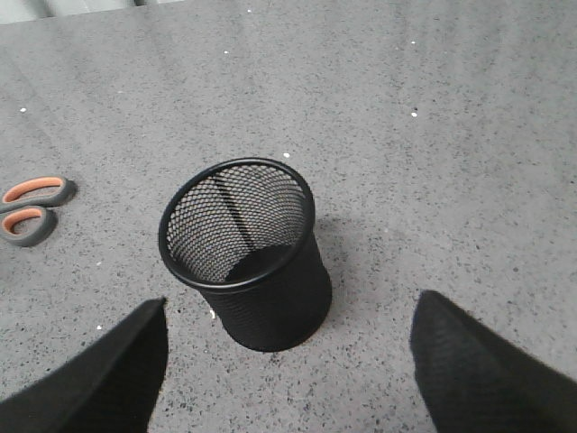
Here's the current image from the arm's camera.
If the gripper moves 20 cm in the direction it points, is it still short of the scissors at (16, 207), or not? yes
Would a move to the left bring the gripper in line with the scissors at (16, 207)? yes
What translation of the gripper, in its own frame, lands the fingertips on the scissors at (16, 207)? left 26.0 cm; down 8.0 cm; forward 30.4 cm
